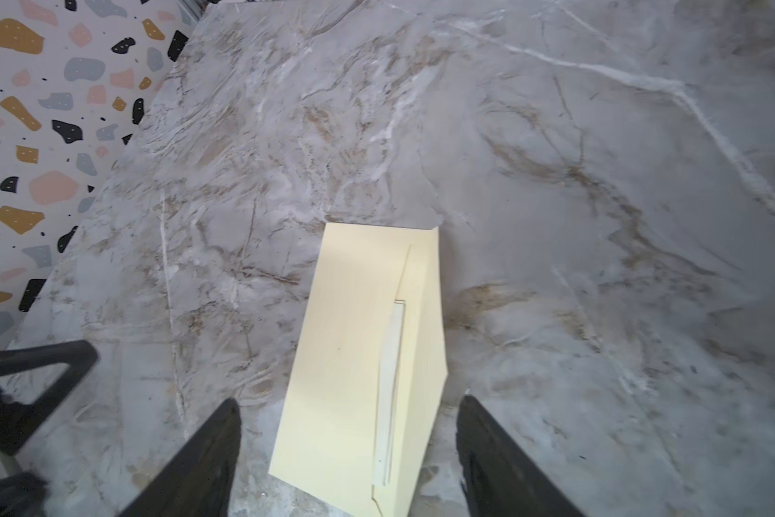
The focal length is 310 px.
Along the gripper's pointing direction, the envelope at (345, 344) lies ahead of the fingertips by 152 millimeters.
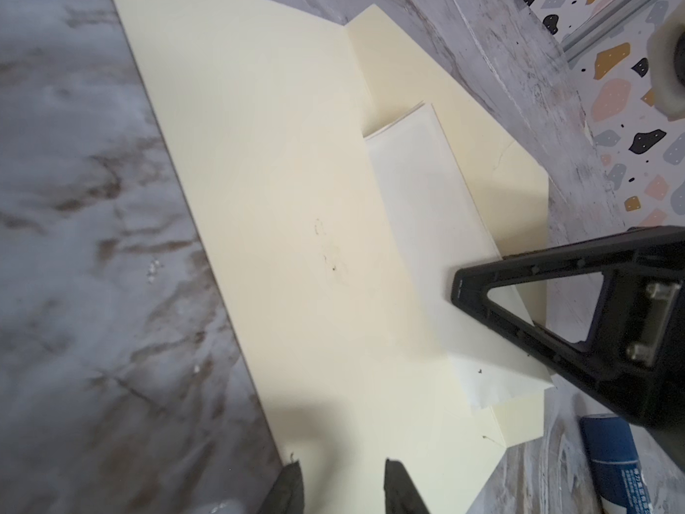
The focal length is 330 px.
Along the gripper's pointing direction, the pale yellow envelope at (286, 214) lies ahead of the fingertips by 59 millimeters.
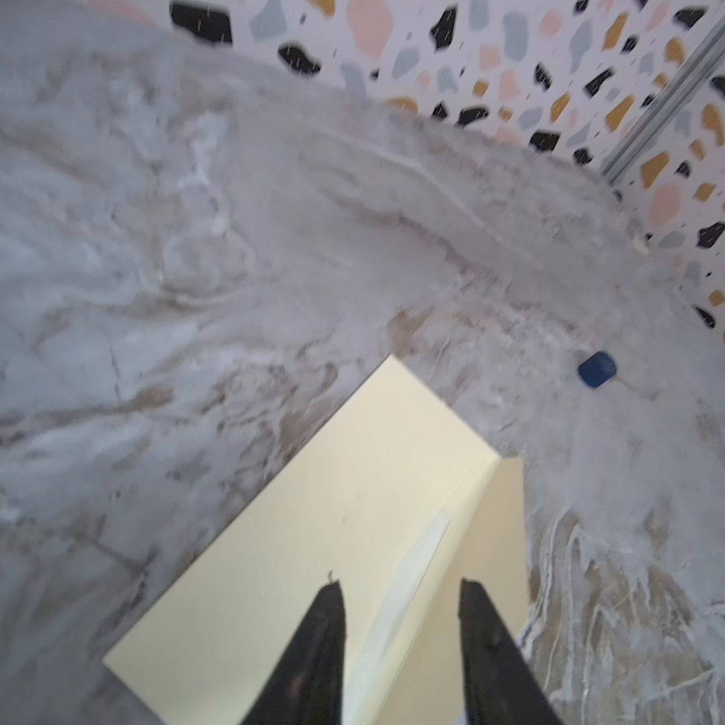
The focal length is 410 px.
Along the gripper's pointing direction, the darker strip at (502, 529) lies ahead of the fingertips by 139 millimeters.
